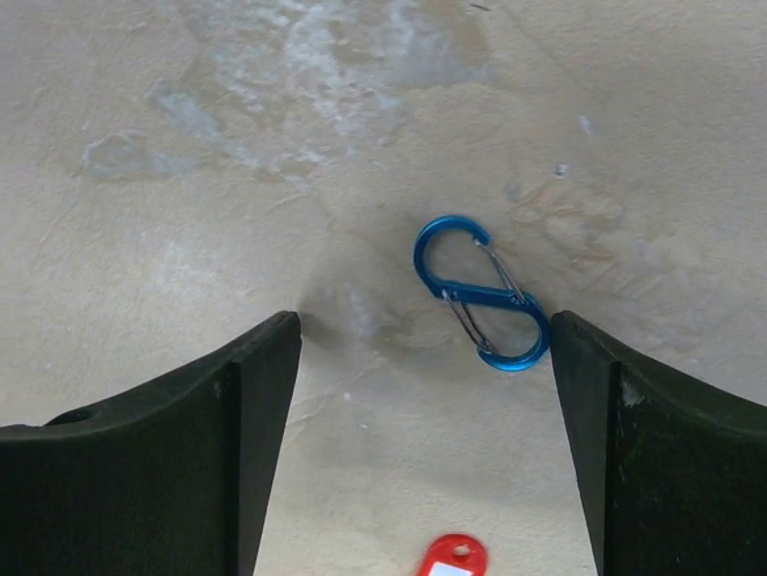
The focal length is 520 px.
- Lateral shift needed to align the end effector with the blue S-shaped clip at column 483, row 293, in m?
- right: 0.017 meters
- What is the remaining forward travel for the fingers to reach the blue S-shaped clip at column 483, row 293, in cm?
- 0.7 centimeters
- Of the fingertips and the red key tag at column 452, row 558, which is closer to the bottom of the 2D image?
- the red key tag at column 452, row 558
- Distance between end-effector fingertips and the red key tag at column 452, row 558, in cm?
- 9.1 centimeters
